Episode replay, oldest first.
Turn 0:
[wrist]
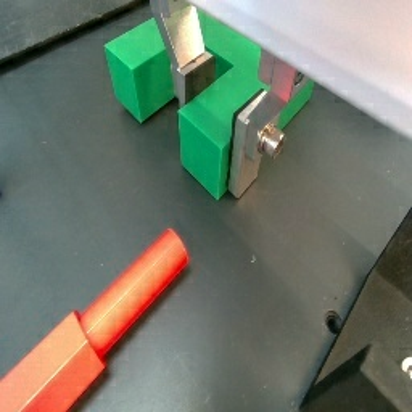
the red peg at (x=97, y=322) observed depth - 4 inches
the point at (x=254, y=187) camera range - 6 inches
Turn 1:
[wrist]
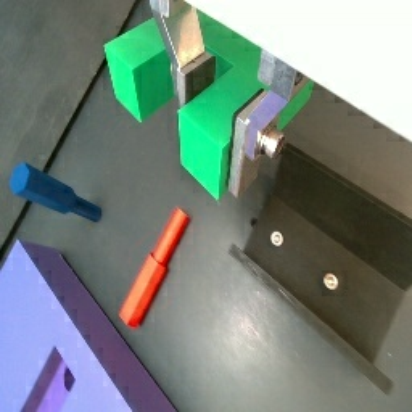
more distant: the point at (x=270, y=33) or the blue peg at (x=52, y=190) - the blue peg at (x=52, y=190)
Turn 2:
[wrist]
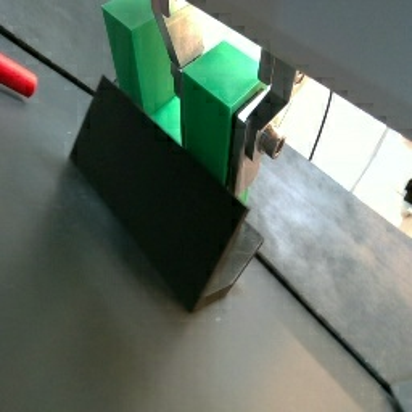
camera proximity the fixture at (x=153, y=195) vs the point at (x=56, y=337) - the point at (x=56, y=337)
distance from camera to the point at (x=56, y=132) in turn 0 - 7 inches
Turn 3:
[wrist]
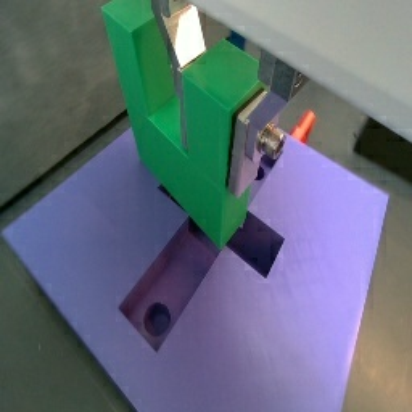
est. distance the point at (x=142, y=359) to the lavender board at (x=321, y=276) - 5 inches
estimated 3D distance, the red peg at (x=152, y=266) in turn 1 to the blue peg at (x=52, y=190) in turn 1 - 4 inches
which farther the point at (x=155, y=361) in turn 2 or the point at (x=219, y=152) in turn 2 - the point at (x=219, y=152) in turn 2
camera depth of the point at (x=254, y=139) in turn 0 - 5 inches
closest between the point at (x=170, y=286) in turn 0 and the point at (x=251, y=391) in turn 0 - the point at (x=251, y=391) in turn 0
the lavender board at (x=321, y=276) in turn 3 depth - 7 inches
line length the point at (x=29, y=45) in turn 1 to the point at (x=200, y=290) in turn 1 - 12 inches
